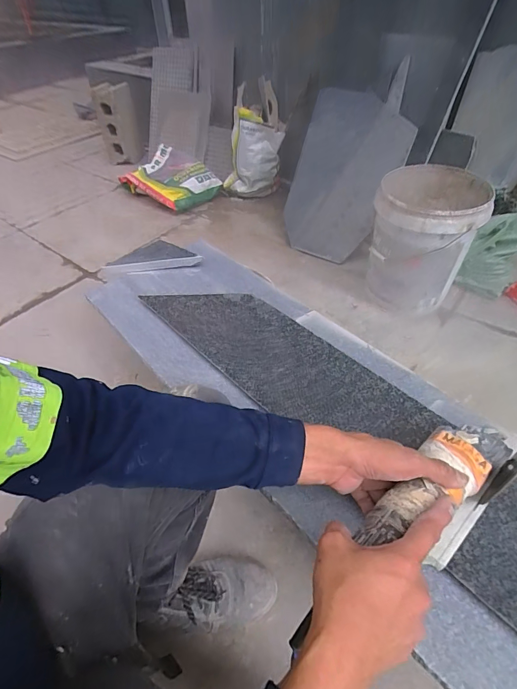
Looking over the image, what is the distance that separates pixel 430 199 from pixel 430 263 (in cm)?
26.3

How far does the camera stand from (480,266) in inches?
52.15

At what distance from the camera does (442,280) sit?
1159mm

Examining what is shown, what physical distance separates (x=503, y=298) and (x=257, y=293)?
97.3cm

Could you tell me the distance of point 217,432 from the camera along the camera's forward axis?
0.349m

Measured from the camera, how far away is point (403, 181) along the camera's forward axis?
118.6cm

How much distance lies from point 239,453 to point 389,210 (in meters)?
0.969

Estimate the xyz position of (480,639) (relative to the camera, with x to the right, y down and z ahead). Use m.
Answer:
(0.229, 0.305, 0.373)

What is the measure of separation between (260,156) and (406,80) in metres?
0.729

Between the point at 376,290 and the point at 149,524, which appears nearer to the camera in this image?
the point at 149,524

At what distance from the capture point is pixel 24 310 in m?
1.397

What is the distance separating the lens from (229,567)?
27.03 inches

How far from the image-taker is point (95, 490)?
1.307ft

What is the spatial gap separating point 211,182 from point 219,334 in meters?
1.486

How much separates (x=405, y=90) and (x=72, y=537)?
1.711 meters

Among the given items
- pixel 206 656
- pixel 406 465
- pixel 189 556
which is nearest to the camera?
pixel 406 465

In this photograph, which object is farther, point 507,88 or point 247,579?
point 507,88

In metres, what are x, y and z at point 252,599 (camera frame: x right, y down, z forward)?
(-0.011, 0.453, 0.641)

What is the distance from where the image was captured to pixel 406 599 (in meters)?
0.292

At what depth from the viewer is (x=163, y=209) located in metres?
1.930

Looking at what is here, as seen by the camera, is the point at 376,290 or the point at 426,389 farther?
the point at 376,290

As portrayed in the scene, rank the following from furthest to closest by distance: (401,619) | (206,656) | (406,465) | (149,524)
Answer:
(206,656) > (149,524) > (406,465) > (401,619)

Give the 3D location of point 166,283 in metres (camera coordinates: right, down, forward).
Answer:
(-0.215, -0.143, 0.849)
